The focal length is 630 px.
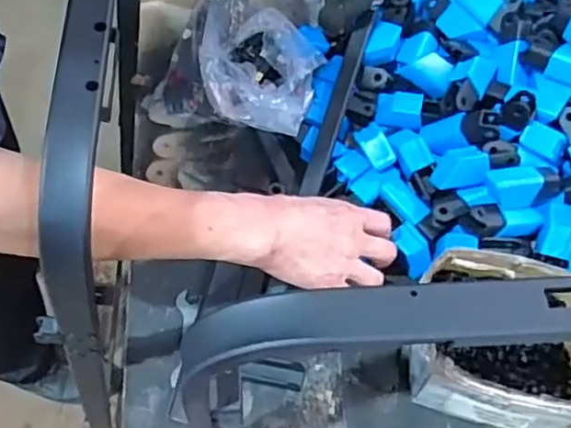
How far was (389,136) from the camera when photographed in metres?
0.72

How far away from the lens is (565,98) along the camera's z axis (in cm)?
68.1

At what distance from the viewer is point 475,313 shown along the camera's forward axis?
12.65 inches

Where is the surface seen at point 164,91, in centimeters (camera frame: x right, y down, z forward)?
(-14.7, -14.9, 75.5)

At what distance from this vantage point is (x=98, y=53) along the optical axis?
16.26 inches

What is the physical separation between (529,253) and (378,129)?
8.06 inches

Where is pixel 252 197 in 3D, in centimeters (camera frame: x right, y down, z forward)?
(-2.9, -1.4, 54.9)

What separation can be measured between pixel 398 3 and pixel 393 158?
0.729 ft

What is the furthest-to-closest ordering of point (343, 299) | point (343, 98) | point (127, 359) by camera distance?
point (343, 98) → point (127, 359) → point (343, 299)

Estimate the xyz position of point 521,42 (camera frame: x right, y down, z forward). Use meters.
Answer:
(0.258, -0.188, 0.709)

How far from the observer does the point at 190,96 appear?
2.390ft

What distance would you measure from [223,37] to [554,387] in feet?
1.64

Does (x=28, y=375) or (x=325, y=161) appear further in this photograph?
(x=28, y=375)

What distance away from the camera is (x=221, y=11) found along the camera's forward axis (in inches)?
28.90

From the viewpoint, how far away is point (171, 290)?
66.3 centimetres

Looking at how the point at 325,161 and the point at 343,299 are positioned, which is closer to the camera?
the point at 343,299

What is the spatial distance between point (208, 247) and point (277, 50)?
1.078 ft

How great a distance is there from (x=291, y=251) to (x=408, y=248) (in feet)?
0.54

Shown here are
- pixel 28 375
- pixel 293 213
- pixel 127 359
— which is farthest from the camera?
pixel 28 375

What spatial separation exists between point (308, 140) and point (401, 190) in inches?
4.61

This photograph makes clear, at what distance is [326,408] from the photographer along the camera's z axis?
61.0cm

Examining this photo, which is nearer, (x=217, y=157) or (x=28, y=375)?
(x=217, y=157)

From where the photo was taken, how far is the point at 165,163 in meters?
0.72
